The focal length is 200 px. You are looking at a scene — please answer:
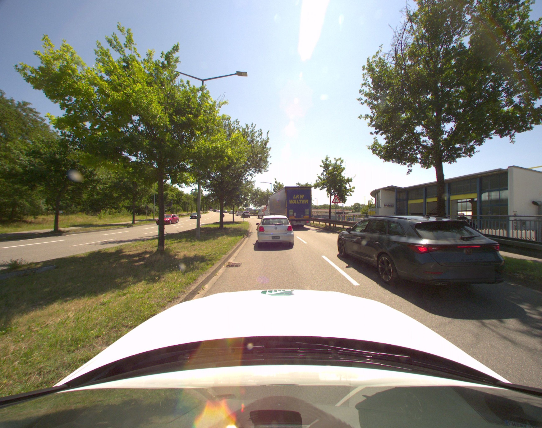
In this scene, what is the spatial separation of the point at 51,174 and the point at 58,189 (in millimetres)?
2562

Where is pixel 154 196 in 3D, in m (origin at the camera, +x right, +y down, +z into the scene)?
(-22.12, -2.95, 37.36)

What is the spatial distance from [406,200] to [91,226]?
134ft

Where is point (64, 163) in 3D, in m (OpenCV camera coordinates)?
(-19.53, -4.52, 18.86)

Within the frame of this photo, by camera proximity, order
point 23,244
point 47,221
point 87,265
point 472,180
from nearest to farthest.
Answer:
point 87,265 < point 23,244 < point 472,180 < point 47,221

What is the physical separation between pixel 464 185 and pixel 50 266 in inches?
1315

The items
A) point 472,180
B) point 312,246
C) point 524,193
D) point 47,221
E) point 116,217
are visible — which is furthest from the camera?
point 116,217

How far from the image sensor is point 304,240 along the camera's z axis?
36.2 ft

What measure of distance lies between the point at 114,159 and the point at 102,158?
369mm

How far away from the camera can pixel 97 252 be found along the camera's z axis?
24.9 feet

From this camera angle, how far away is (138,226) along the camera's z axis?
2737 cm

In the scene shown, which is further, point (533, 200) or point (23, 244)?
point (533, 200)

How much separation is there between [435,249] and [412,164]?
756cm

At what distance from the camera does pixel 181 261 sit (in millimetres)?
6021

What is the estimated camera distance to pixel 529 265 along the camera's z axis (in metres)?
4.75

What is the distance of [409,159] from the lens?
29.9 ft

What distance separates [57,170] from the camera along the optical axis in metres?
17.0

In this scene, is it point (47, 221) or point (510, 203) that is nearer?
point (510, 203)

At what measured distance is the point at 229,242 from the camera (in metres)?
9.75

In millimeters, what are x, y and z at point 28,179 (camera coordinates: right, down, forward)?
(-19270, -2589, 15865)

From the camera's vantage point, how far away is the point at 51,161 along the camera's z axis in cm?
1597

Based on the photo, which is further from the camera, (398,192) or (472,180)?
(398,192)

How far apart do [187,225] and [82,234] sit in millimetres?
10937
